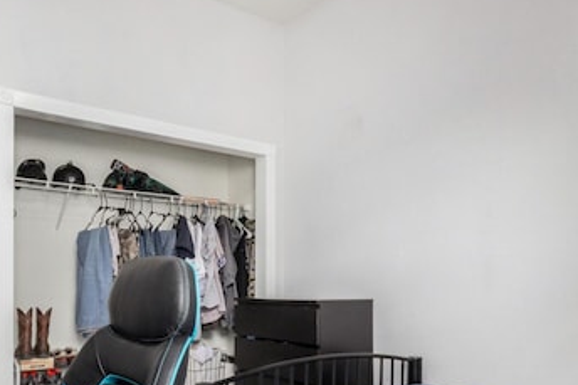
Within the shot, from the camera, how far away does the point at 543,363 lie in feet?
7.52

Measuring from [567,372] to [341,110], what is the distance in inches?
75.8

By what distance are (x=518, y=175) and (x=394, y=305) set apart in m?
0.92

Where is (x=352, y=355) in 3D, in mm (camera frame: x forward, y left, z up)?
(2473, -307, -821)

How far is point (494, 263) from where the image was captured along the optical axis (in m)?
2.51

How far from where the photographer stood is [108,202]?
3.66 m

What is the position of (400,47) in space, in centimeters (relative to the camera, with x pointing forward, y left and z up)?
(310, -61, 81)

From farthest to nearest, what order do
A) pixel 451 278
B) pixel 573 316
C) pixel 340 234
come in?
pixel 340 234 > pixel 451 278 > pixel 573 316

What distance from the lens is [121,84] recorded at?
298cm

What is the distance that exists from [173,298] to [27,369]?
235 cm

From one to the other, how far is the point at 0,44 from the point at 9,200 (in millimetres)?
822

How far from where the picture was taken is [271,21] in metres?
3.86

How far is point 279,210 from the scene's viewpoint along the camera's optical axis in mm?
3699

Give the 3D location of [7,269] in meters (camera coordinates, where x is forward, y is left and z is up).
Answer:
(2.33, 1.44, -0.39)

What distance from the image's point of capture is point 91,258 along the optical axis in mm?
3233

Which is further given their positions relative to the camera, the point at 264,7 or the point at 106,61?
the point at 264,7

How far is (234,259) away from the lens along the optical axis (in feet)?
12.6

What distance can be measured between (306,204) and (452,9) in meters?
1.40

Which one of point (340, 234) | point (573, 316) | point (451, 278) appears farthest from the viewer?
point (340, 234)

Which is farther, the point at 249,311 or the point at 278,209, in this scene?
the point at 278,209

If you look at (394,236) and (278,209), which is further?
(278,209)

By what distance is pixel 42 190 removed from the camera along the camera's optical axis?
335 centimetres

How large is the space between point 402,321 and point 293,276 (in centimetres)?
93
